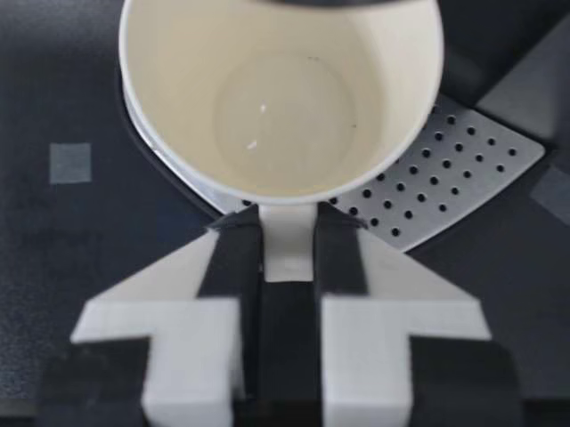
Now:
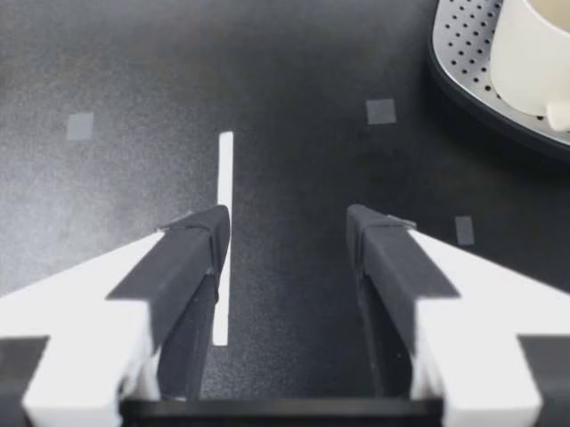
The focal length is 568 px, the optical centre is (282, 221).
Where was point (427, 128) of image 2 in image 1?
[134, 194]
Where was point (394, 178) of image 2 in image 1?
[77, 272]
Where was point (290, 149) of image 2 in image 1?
out of view
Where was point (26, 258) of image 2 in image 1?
out of view
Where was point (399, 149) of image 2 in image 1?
[90, 227]
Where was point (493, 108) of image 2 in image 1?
[200, 193]
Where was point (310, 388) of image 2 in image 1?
out of view
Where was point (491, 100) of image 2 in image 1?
[198, 181]
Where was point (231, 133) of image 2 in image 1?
out of view
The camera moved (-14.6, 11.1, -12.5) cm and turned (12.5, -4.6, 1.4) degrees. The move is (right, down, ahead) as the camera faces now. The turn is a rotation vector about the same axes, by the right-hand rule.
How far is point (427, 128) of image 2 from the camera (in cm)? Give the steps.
In image 1: (134, 194)
Lens distortion: small
With the camera's turn undone = (134, 194) rotated by (-12.5, 4.6, -1.4) degrees = (181, 321)
Parallax in x = 181 − 427 = -246 px
Pixels from centre = 181 − 282 = -101 px
Depth = (focal length × move right − pixels from centre × move ahead) / parallax = (568 × (-14.6) − (-101) × (-12.5)) / (-246) = (-8292.8 − 1262.5) / (-246) = -9555.3 / (-246) = 38.8 cm
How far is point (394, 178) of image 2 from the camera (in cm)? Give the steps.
In image 1: (77, 272)
Lens distortion: small
With the camera's turn undone = (77, 272) rotated by (-12.5, 4.6, -1.4) degrees = (122, 403)
Parallax in x = 122 − 394 = -272 px
Pixels from centre = 122 − 282 = -160 px
Depth = (focal length × move right − pixels from centre × move ahead) / parallax = (568 × (-14.6) − (-160) × (-12.5)) / (-272) = (-8292.8 − 2000) / (-272) = -10292.8 / (-272) = 37.8 cm
